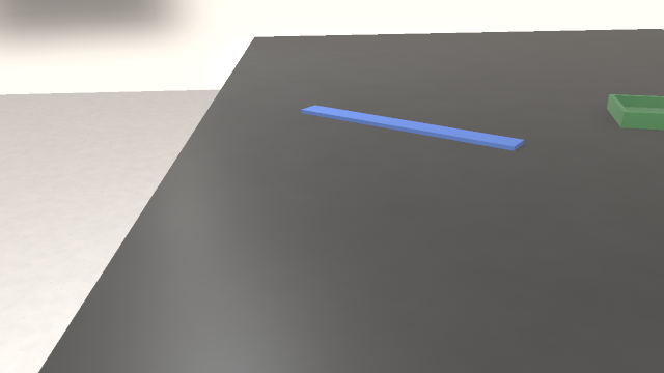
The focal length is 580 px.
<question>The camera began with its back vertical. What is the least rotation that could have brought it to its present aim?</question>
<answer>22 deg</answer>
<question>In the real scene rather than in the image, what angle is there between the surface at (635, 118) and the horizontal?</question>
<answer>90 deg</answer>
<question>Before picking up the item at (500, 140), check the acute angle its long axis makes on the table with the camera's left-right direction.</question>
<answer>37 deg</answer>
